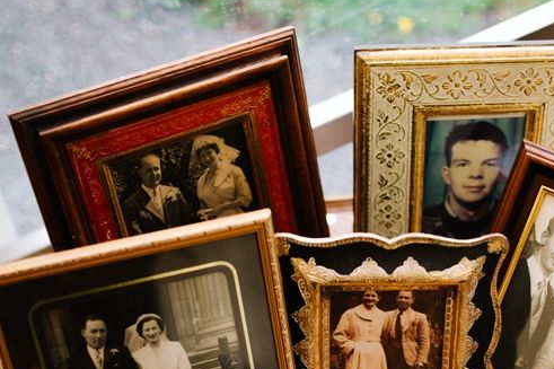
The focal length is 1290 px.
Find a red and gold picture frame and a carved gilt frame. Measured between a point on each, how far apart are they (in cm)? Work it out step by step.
Red and gold picture frame: at (178, 147), depth ~ 104.6 cm
Carved gilt frame: at (467, 96), depth ~ 108.9 cm
Difference across the image ~ 24.1 cm
Depth difference = 108.9 - 104.6 = 4.3 cm
Total distance = sqrt(difference across the image**2 + depth difference**2) = sqrt(24.1**2 + 4.3**2) = 24.5 cm
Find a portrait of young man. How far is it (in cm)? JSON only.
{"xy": [466, 173], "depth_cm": 113.5}
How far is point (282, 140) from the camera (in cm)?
107.6
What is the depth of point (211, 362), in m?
1.02
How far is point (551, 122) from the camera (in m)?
1.11
